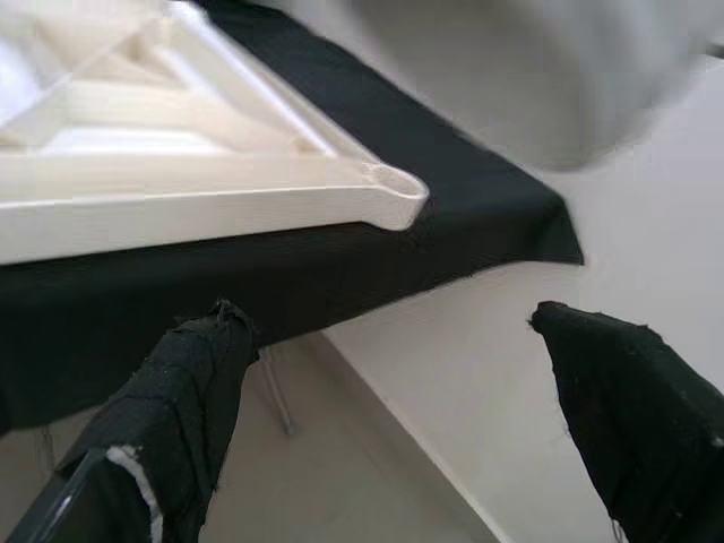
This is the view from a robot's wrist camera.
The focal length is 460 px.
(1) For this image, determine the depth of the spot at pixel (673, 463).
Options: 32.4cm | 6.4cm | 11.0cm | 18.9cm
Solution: 6.4cm
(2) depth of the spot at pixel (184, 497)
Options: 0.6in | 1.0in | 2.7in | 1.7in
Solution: 2.7in
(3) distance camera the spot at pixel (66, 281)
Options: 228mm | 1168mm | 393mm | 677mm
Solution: 228mm
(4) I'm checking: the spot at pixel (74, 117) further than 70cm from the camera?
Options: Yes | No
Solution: No
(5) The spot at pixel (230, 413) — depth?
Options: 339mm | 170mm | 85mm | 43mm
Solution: 85mm
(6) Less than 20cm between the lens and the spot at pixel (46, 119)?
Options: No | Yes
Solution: No
